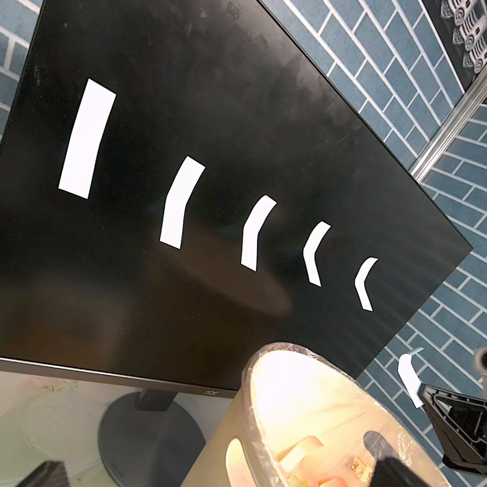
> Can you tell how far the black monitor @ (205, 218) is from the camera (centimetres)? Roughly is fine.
31 cm
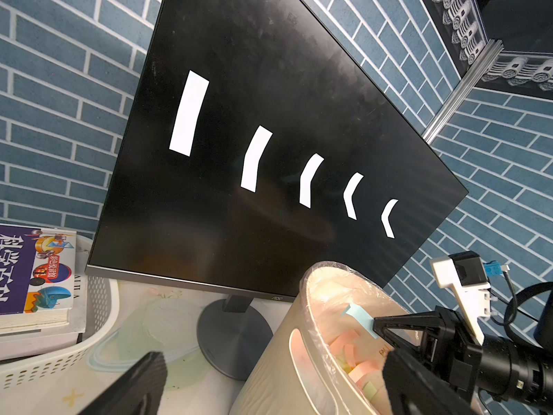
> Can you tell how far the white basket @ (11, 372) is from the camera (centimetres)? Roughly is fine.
29 cm
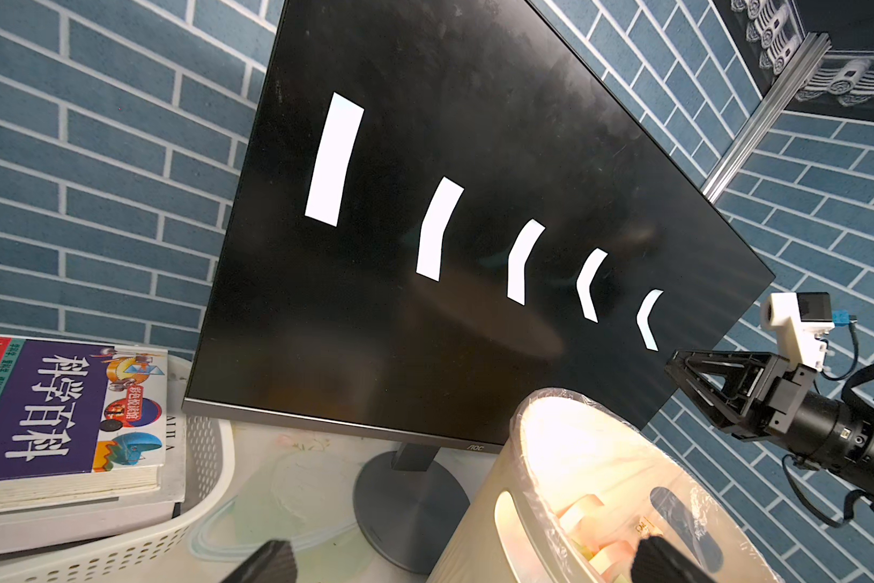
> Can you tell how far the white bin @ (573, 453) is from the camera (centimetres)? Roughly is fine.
42 cm
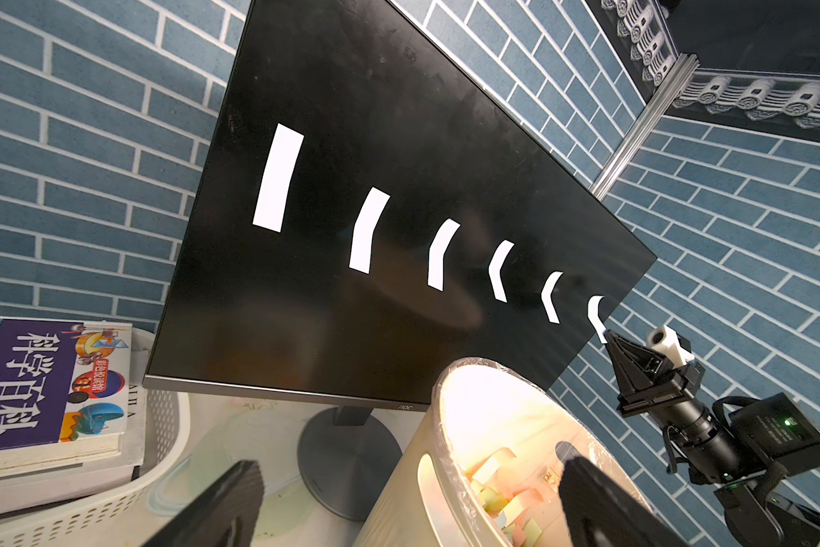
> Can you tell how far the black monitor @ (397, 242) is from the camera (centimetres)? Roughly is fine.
33 cm
